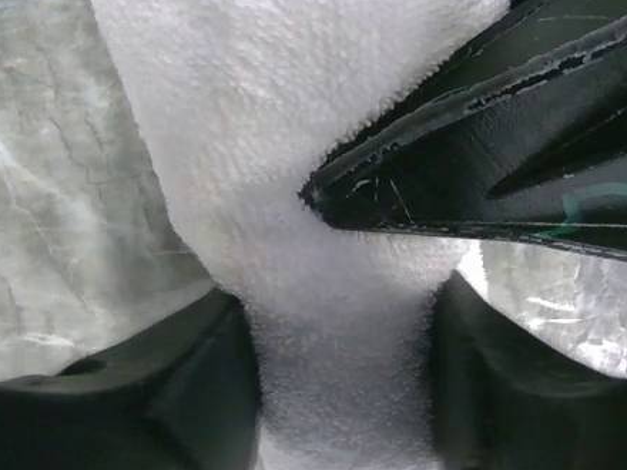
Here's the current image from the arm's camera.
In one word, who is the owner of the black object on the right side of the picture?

Unknown

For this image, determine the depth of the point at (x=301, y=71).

Around 9.4 cm.

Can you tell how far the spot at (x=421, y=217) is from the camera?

Around 10.5 cm.

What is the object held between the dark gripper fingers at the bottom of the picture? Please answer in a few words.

A white, fluffy cloth

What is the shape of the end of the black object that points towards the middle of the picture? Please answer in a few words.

A tapered, rounded point

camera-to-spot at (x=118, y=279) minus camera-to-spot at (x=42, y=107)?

Around 2.1 cm.

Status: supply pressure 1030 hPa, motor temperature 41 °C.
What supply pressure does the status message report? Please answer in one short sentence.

The reported supply pressure is 1030 hPa.

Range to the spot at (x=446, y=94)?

Around 8.7 cm.

